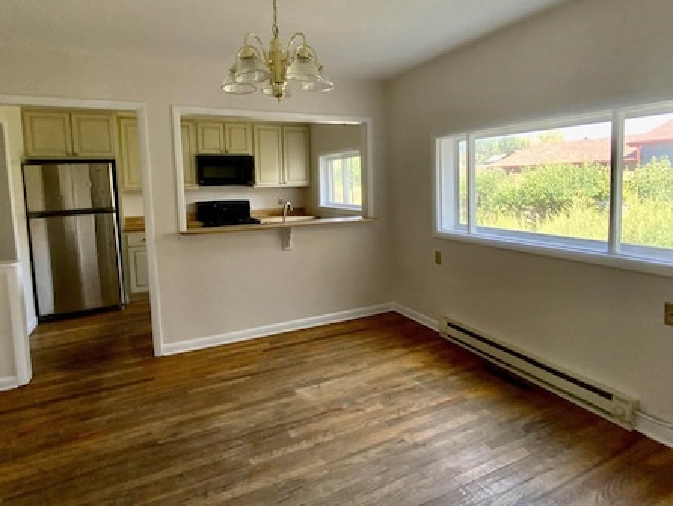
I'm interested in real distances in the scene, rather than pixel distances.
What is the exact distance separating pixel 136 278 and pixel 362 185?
299 cm

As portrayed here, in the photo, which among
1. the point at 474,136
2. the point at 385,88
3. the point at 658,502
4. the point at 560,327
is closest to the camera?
the point at 658,502

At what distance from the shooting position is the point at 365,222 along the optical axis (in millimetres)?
4049

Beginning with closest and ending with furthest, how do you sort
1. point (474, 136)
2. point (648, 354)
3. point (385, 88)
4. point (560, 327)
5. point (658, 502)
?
point (658, 502)
point (648, 354)
point (560, 327)
point (474, 136)
point (385, 88)

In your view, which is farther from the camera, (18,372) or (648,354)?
(18,372)

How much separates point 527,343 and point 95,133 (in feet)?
15.1

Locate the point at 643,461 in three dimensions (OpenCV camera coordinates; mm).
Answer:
(1485, 995, 2109)

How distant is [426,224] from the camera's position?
12.3ft

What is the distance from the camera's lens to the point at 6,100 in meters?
2.59

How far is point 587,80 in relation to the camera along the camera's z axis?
2.28 meters

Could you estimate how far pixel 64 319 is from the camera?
430 centimetres

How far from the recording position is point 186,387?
2850 millimetres

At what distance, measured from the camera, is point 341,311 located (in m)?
4.10

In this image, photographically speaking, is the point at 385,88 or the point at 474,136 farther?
the point at 385,88

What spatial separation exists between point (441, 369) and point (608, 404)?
1.00 meters

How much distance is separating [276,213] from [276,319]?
2.42m

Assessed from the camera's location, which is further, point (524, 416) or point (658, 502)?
point (524, 416)

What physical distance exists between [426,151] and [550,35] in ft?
4.37

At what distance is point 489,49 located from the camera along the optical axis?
281cm

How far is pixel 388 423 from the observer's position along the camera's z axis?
243cm

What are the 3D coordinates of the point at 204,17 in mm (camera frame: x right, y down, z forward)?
(-796, -1419, 2243)

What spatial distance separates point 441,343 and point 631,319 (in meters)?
1.48

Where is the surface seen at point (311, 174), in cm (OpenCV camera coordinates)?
(-38, -117, 574)
